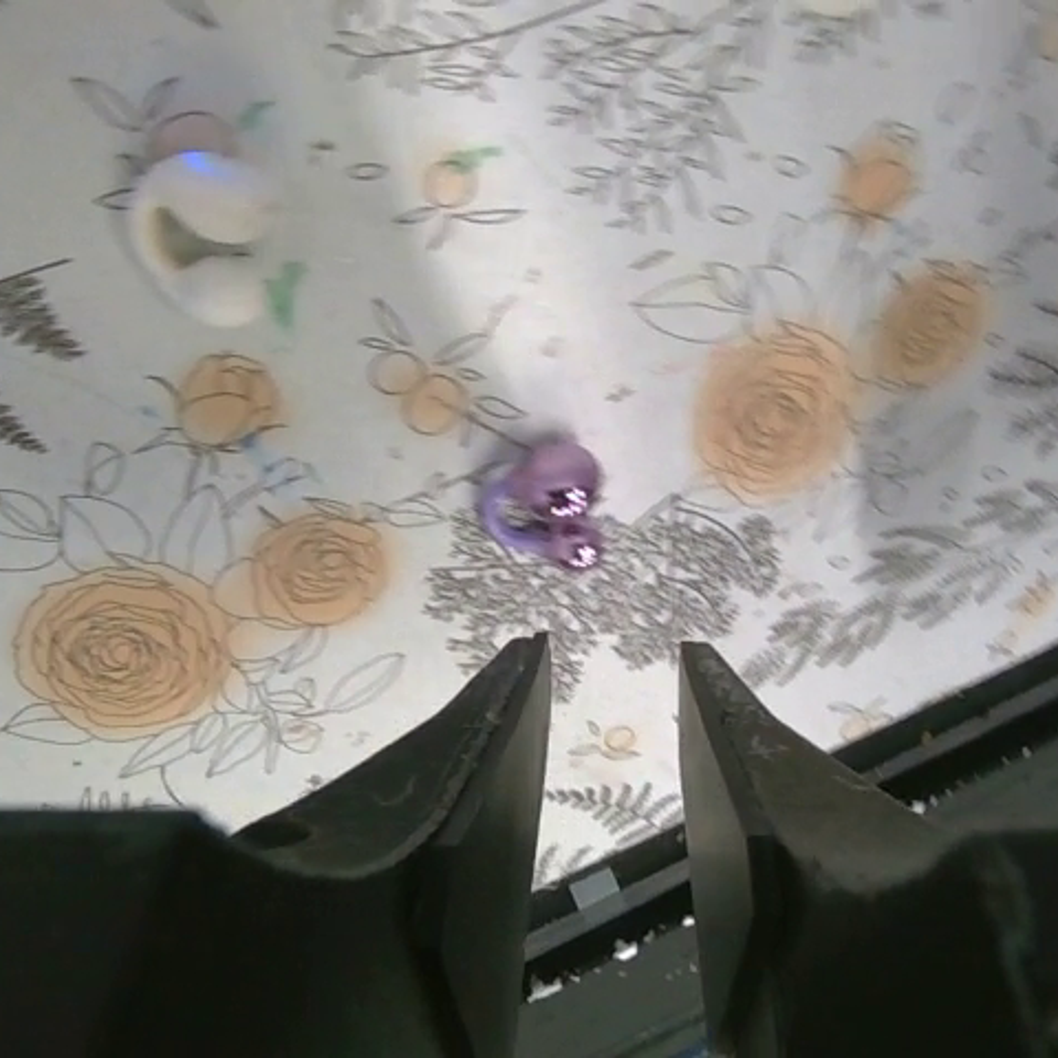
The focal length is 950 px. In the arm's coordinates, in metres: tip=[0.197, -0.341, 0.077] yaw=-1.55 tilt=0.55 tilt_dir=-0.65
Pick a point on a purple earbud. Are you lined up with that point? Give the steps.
Purple earbud: at (552, 486)
Spot straight below the gripper: (506, 502)
Offset right in the picture: about 0.010 m
Offset up in the picture: about 0.004 m
Picture right, in the arm's axes = (cos(yaw), sin(yaw)) = (cos(-1.55), sin(-1.55)) = (0.021, -1.000)
Picture up, in the arm's axes = (-sin(yaw), cos(yaw)) = (1.000, 0.021)
Move = offset right * picture right + offset up * picture up = 0.010 * (0.021, -1.000) + 0.004 * (1.000, 0.021) = (0.004, -0.010) m
Goal = tip + move = (0.197, -0.341) + (0.004, -0.010) = (0.201, -0.351) m
Distance to move = sqrt(0.004^2 + (-0.010)^2) = 0.011 m
Lined up (within 0.02 m)? 0.011 < 0.02, so yes
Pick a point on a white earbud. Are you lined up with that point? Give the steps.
White earbud: at (208, 188)
Spot straight below the gripper: (506, 502)
Offset right in the picture: about -0.048 m
Offset up in the picture: about 0.067 m
Picture right, in the arm's axes = (cos(yaw), sin(yaw)) = (cos(-1.55), sin(-1.55)) = (0.021, -1.000)
Picture up, in the arm's axes = (-sin(yaw), cos(yaw)) = (1.000, 0.021)
Move = offset right * picture right + offset up * picture up = -0.048 * (0.021, -1.000) + 0.067 * (1.000, 0.021) = (0.066, 0.049) m
Goal = tip + move = (0.197, -0.341) + (0.066, 0.049) = (0.263, -0.292) m
Distance to move = sqrt(0.066^2 + 0.049^2) = 0.082 m
Lined up (within 0.02 m)? 0.082 >= 0.02, so no
